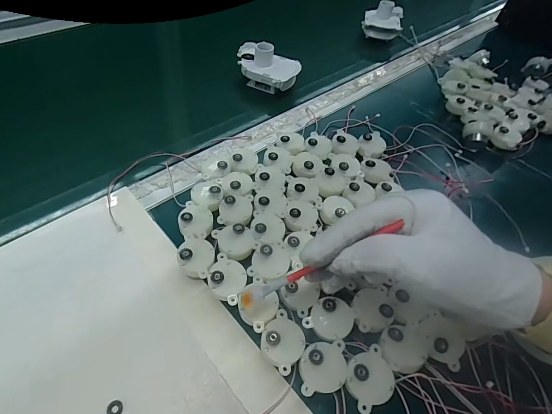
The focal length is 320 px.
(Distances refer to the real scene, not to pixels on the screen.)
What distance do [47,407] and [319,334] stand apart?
0.656 ft

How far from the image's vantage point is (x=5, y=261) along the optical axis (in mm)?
267

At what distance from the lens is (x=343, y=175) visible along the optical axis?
1.161 feet

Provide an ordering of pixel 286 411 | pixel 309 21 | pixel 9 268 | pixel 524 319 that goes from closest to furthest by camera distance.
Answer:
pixel 524 319
pixel 286 411
pixel 9 268
pixel 309 21

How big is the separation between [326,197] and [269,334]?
0.154 meters

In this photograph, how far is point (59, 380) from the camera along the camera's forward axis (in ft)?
0.729

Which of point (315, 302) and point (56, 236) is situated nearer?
point (315, 302)

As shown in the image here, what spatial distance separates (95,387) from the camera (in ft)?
0.731

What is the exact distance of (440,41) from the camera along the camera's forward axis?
0.646 metres

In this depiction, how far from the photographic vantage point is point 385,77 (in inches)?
21.39

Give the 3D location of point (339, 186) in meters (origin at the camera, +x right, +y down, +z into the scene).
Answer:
(0.065, -0.021, 0.345)

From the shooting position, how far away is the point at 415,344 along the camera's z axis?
251 millimetres

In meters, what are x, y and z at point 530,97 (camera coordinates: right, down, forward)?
(0.353, -0.154, 0.487)

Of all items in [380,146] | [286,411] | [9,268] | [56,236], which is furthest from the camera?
[380,146]

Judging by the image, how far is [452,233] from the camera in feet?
0.644

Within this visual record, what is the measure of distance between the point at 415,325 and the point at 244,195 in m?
0.184

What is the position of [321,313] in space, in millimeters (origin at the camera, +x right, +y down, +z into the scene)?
(35, 82, 256)

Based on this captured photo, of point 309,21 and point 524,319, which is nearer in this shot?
point 524,319

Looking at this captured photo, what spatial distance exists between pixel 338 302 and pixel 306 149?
0.596ft

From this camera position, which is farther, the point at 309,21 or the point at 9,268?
the point at 309,21

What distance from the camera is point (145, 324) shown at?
0.842 ft

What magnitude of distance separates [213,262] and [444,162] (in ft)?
1.009

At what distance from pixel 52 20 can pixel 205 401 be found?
26.54 inches
